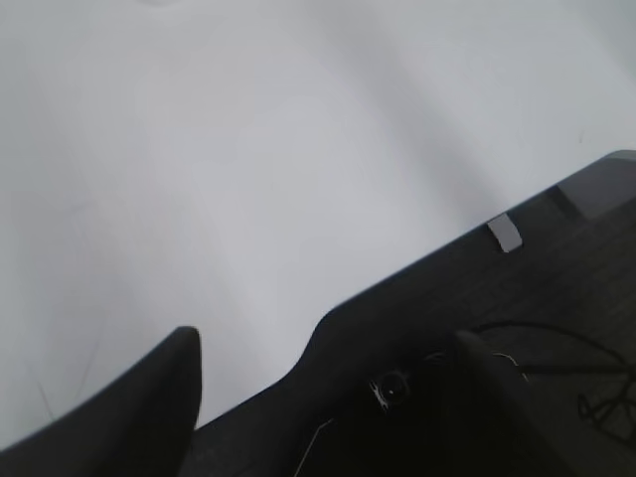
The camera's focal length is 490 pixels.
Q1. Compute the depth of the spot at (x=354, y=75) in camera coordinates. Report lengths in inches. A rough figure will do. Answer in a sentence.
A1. From the viewpoint of this photo, the spot at (x=354, y=75) is 17 inches away.

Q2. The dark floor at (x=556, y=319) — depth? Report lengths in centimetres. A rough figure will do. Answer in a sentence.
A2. The depth of the dark floor at (x=556, y=319) is 120 centimetres.

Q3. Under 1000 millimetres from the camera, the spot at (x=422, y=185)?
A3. yes

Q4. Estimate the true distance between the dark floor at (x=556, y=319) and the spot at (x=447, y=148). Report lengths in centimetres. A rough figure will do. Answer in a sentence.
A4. A string stretched from the dark floor at (x=556, y=319) to the spot at (x=447, y=148) would measure 96 centimetres.

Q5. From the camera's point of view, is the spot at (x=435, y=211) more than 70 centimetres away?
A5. no

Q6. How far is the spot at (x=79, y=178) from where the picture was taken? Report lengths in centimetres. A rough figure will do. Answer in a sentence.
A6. The spot at (x=79, y=178) lies at roughly 38 centimetres from the camera.

